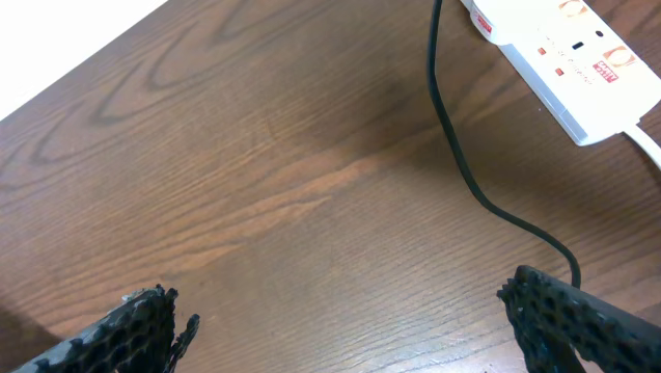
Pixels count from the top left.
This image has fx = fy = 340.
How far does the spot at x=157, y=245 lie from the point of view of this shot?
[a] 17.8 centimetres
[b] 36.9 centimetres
[b]
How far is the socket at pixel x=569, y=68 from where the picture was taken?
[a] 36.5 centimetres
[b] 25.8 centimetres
[b]
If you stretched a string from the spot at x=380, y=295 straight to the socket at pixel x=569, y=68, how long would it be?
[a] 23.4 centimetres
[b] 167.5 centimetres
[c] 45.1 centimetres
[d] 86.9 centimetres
[a]
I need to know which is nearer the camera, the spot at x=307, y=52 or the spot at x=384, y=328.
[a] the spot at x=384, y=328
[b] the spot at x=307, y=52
[a]
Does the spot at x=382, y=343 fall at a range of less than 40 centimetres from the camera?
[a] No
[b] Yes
[b]
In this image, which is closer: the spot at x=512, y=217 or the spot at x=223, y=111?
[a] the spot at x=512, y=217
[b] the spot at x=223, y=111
[a]
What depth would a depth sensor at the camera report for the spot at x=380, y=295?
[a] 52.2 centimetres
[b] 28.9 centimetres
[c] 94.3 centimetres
[b]
